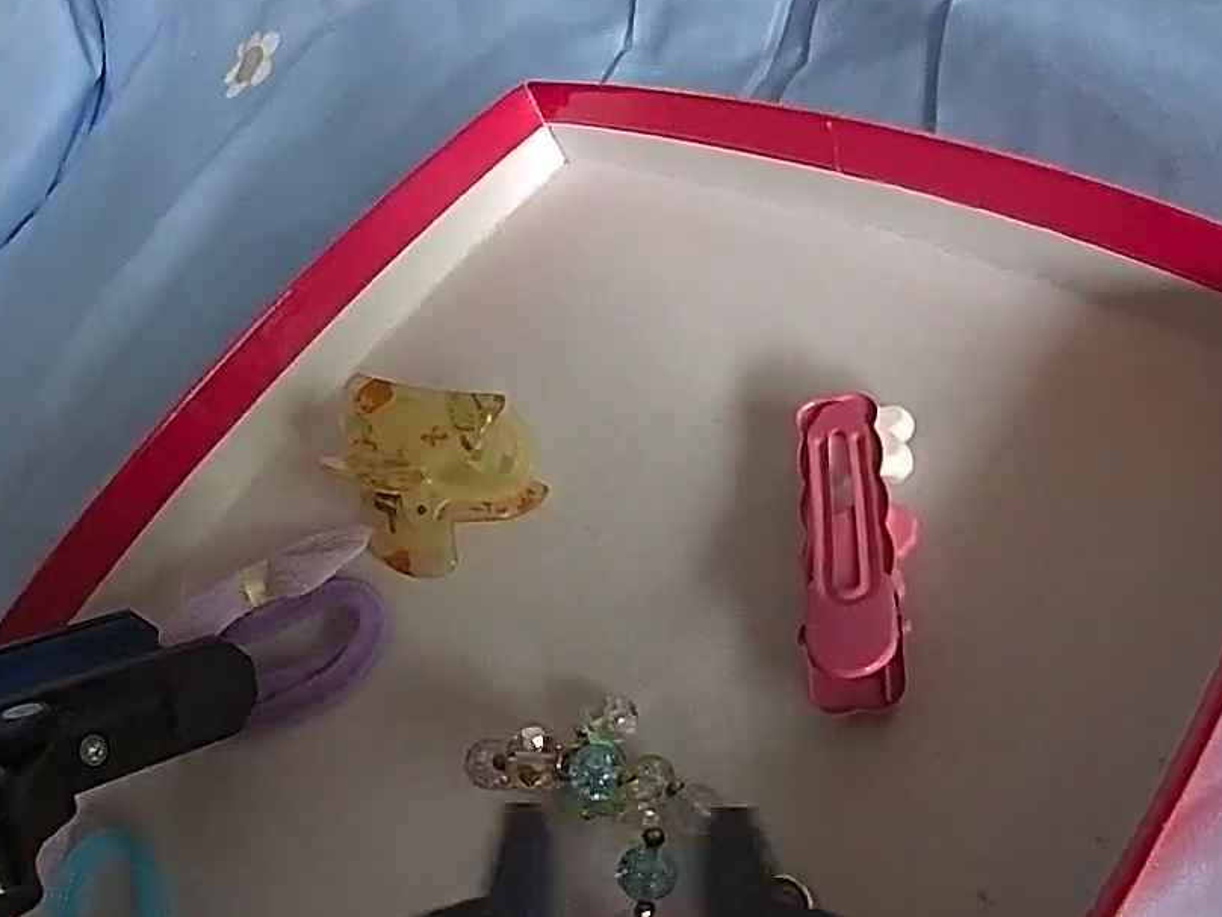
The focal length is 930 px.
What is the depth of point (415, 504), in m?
0.175
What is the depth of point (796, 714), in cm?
14.4
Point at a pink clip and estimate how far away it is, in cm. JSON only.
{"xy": [855, 533], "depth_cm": 14.5}
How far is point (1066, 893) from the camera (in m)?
0.112
